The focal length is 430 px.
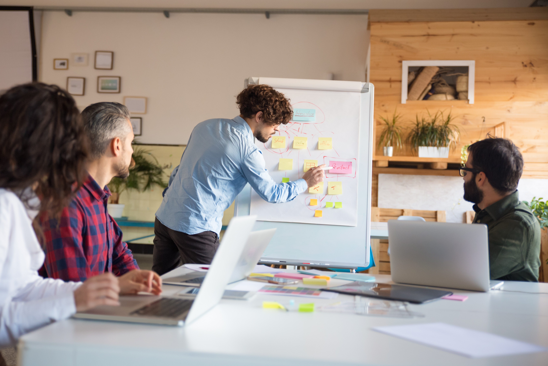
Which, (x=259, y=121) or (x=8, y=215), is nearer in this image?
(x=8, y=215)

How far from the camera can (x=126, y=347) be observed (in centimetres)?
73

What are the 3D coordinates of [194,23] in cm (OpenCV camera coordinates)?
(-96, -190, 512)

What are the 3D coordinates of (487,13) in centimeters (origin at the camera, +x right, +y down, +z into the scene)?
(208, -165, 418)

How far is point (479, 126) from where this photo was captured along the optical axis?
13.6ft

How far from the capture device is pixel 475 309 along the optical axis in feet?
3.72

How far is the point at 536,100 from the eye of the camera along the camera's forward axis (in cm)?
409

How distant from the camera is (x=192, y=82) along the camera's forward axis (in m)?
5.11

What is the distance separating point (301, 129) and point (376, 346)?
1745 mm

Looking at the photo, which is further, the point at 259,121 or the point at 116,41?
the point at 116,41

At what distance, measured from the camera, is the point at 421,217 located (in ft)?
13.3

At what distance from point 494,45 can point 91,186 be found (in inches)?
162

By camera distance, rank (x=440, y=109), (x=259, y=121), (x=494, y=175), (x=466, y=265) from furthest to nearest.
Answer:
(x=440, y=109) → (x=259, y=121) → (x=494, y=175) → (x=466, y=265)

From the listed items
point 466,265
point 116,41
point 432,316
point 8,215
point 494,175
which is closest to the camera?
point 8,215

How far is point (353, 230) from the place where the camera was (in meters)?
2.35

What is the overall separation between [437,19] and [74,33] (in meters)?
4.19

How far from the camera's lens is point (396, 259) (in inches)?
58.1

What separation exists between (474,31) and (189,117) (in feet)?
10.4

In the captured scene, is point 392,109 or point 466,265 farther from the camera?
point 392,109

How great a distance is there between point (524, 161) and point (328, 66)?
2257 mm

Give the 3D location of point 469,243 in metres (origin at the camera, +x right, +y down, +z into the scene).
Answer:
(0.59, 0.18, 1.30)

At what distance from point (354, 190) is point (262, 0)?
3.22 meters

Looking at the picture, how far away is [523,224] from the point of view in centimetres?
156
